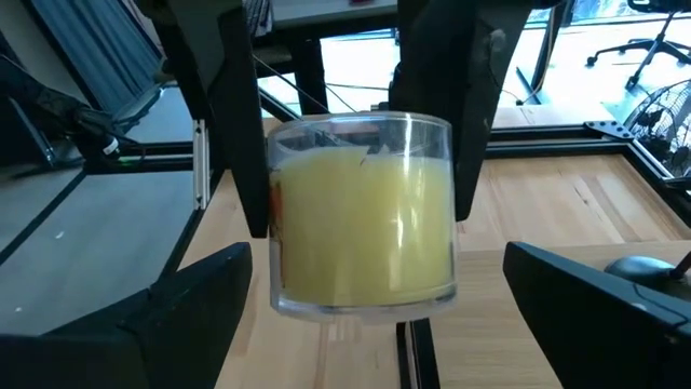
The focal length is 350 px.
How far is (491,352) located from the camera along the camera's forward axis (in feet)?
0.784

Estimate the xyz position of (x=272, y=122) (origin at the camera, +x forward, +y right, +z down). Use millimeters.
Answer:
(785, -179, -162)

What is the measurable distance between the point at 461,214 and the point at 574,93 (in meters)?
2.881

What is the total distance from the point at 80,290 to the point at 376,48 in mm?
2837

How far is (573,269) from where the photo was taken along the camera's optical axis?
0.272 ft

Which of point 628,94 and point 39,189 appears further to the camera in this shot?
point 628,94

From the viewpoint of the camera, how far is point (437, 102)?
0.348 ft

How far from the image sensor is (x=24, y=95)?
558 mm

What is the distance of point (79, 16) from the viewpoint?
2.270 metres

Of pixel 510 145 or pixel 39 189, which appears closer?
pixel 510 145

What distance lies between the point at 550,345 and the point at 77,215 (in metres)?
2.380

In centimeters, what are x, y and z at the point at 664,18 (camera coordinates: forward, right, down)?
(267.2, 240.0, -135.3)

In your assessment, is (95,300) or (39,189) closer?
(95,300)

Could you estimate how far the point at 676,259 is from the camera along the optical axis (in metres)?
0.282

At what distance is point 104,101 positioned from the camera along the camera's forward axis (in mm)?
2468

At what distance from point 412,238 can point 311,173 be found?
26 mm

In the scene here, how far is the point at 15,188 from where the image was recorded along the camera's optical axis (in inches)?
83.35
